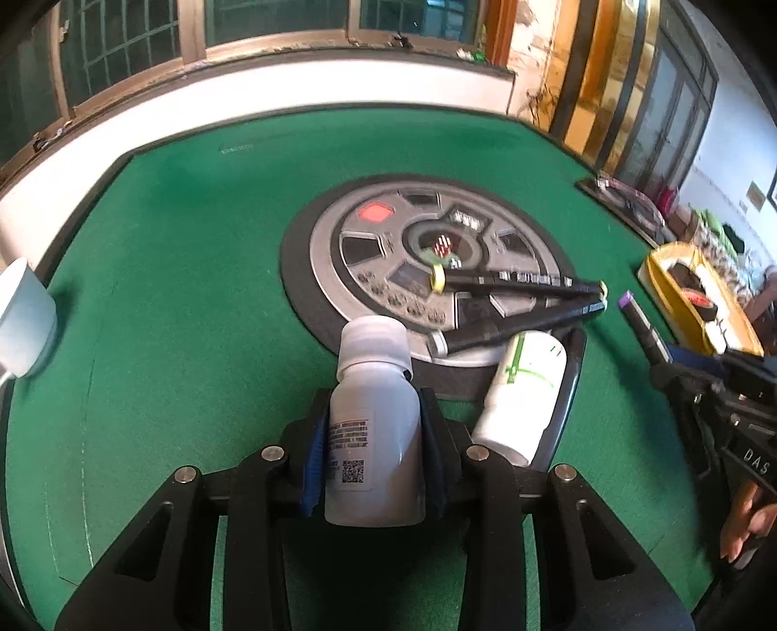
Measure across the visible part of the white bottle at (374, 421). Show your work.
Physical span ≈ 2.9 cm
Opposite edges: (329, 421), (419, 421)
Span in the image = 419 - 329 = 90 px
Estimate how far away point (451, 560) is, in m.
0.092
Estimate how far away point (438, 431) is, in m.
0.082
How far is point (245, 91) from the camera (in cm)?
77.3
